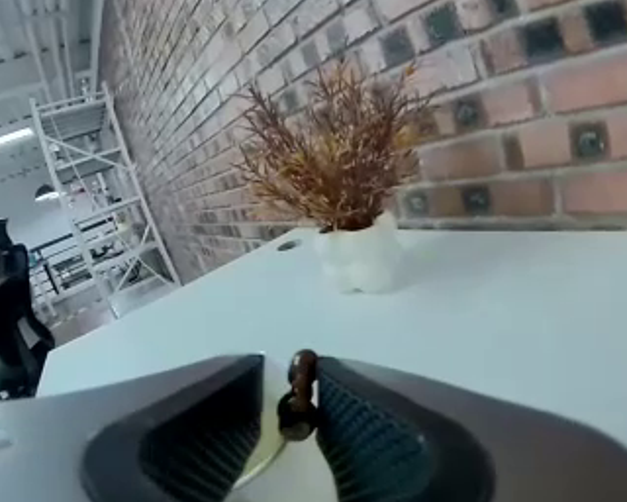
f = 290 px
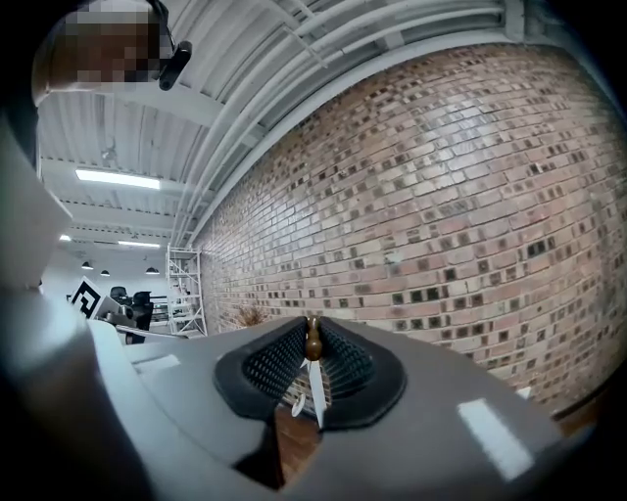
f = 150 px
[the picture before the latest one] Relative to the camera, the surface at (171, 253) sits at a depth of two hundred twenty-five centimetres.
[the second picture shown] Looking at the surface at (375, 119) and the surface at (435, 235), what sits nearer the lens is the surface at (435, 235).
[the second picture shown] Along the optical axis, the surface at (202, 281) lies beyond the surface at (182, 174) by fifty centimetres.
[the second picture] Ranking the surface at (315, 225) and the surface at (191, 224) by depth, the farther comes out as the surface at (191, 224).
